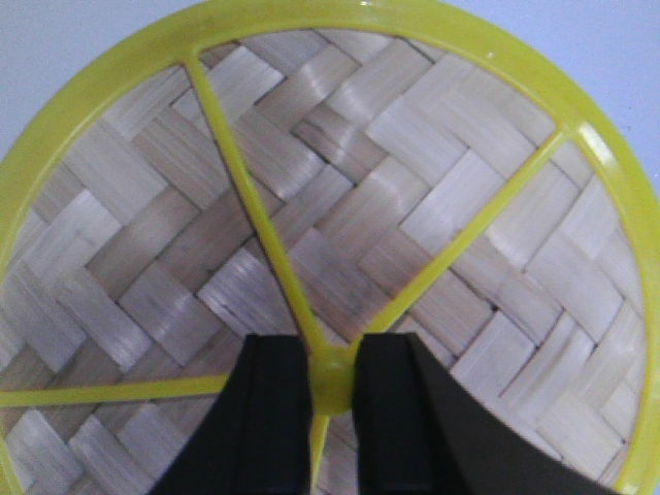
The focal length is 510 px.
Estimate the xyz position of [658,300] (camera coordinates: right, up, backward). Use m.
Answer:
(0.099, -0.019, -0.153)

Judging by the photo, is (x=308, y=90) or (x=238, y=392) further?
(x=308, y=90)

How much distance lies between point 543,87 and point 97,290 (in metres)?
0.15

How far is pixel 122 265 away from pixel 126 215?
0.047 feet

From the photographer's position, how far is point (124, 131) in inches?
5.79

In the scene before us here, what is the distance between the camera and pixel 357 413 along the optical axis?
0.10 metres

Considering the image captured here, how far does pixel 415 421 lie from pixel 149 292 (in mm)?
81

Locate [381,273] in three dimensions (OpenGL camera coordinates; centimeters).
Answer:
(1.5, -1.1, -14.0)

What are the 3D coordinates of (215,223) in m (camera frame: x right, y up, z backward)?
(-0.031, 0.003, -0.142)

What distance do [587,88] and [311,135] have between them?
0.29 m

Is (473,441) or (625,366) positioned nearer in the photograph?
(473,441)

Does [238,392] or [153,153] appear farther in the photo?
[153,153]

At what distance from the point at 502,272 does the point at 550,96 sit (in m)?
0.06

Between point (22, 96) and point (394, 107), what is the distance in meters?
0.29

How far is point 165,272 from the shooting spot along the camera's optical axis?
0.454 ft

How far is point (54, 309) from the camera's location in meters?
0.14

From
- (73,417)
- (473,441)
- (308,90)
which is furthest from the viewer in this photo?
(308,90)

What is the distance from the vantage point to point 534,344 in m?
0.14

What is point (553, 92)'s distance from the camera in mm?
161

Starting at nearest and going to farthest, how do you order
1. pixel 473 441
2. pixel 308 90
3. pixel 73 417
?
pixel 473 441 → pixel 73 417 → pixel 308 90

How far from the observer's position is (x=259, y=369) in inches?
3.93

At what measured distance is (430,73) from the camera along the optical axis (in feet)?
0.53

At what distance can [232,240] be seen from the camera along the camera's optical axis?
5.53 inches
